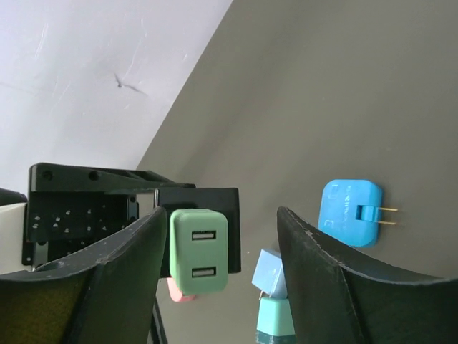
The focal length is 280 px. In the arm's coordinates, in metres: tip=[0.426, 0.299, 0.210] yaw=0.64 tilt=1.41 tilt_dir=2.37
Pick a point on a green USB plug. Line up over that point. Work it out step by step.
Green USB plug: at (199, 270)
Where the gripper would land: (221, 212)
Offset right in the picture ≈ -0.012 m
Offset up in the picture ≈ -0.028 m
Picture right, in the arm's axes = (cos(yaw), sin(yaw)) = (cos(0.64), sin(0.64)) = (0.802, 0.597)
Picture up, in the arm's axes = (-sin(yaw), cos(yaw)) = (-0.597, 0.802)
Move = offset right × picture right + offset up × picture up = -0.012 × (0.802, 0.597) + (-0.028) × (-0.597, 0.802) = (0.007, -0.030) m
Target = tip + move = (0.426, 0.299) + (0.007, -0.030) = (0.433, 0.269) m
Distance to move = √(0.007² + (-0.030)²) = 0.031 m
Lined up before moving (within 0.02 m)? 0.031 ≥ 0.02, so no
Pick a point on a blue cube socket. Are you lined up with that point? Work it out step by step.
Blue cube socket: at (351, 201)
Where the gripper would land: (221, 212)
Offset right in the picture ≈ 0.006 m
Offset up in the picture ≈ 0.052 m
Picture right, in the arm's axes = (cos(yaw), sin(yaw)) = (cos(0.64), sin(0.64)) = (0.802, 0.597)
Picture up, in the arm's axes = (-sin(yaw), cos(yaw)) = (-0.597, 0.802)
Move = offset right × picture right + offset up × picture up = 0.006 × (0.802, 0.597) + 0.052 × (-0.597, 0.802) = (-0.026, 0.045) m
Target = tip + move = (0.426, 0.299) + (-0.026, 0.045) = (0.400, 0.344) m
Distance to move = √((-0.026)² + 0.045²) = 0.052 m
Lined up (within 0.02 m)? 0.052 ≥ 0.02, so no
